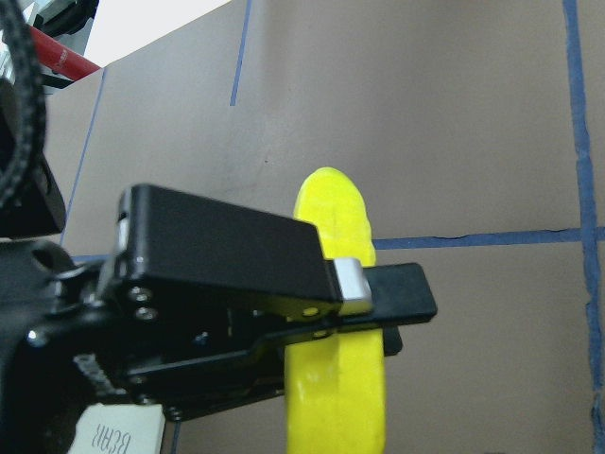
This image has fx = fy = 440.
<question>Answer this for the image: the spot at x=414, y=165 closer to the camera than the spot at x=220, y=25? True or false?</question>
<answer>true</answer>
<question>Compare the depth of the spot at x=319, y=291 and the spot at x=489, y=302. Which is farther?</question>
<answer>spot at x=489, y=302</answer>
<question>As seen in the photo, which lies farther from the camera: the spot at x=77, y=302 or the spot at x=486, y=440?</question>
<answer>spot at x=486, y=440</answer>
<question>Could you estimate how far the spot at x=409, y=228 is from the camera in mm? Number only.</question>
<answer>388</answer>
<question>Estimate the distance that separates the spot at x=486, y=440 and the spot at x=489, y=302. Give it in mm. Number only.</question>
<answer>97</answer>
